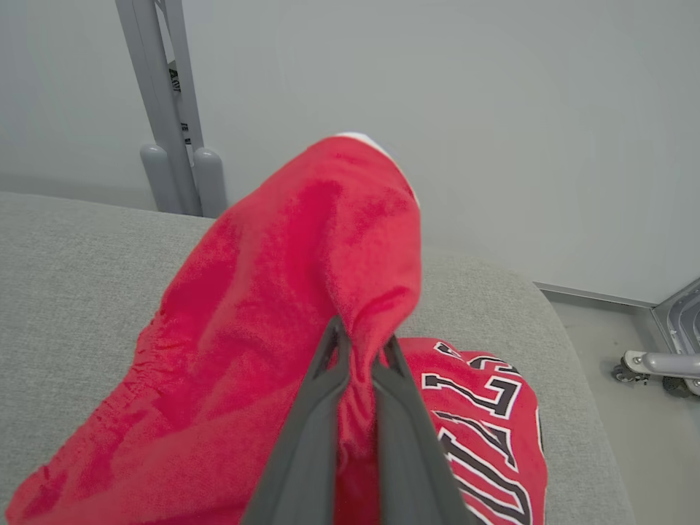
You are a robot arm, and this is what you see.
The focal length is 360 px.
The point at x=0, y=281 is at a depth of twenty-three centimetres.
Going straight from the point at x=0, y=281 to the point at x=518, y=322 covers thirty-nine centimetres.
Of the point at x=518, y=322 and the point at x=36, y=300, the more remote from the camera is the point at x=518, y=322.
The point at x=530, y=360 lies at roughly twenty-eight centimetres from the camera.
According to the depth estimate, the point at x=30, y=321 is twenty-one centimetres from the camera.
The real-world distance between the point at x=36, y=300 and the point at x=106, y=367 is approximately eight centimetres.
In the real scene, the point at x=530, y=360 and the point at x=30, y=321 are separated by thirty-five centimetres, point to point.
